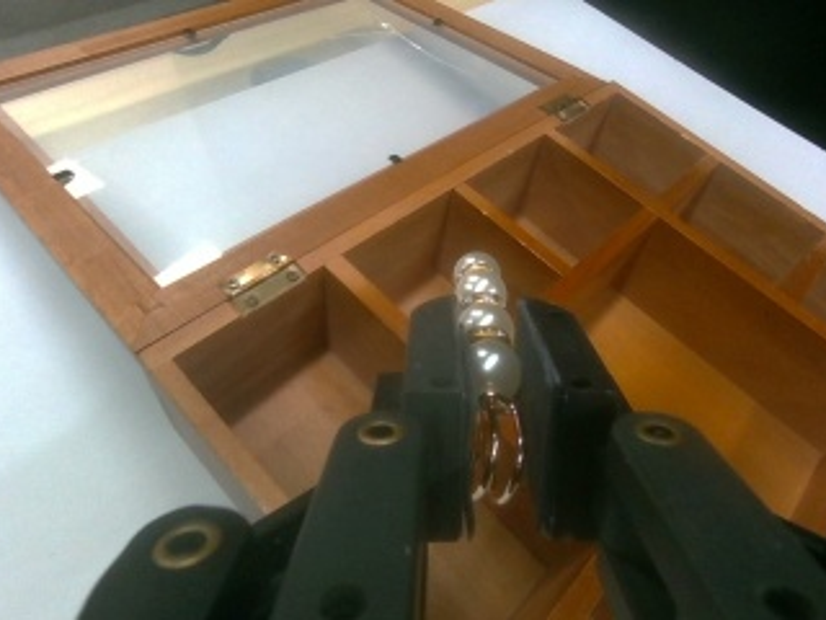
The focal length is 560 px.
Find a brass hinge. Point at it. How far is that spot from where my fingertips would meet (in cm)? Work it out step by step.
Where the fingertips would meet: at (481, 347), depth ≈ 11.4 cm
Brass hinge: at (272, 277), depth ≈ 18.2 cm
Forward = object depth - fingertip depth = 18.2 - 11.4 = 6.8 cm
Right of the fingertips ≈ -6.2 cm
Down from the fingertips ≈ -1.8 cm
Distance = √(forward² + right² + down²) = √(6.8² + (-6.2)² + (-1.8)²) = 9.4 cm
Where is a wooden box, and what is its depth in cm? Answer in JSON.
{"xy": [765, 337], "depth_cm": 23.1}
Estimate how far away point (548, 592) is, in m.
0.164
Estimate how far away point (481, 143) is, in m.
0.244
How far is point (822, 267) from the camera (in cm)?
23.8
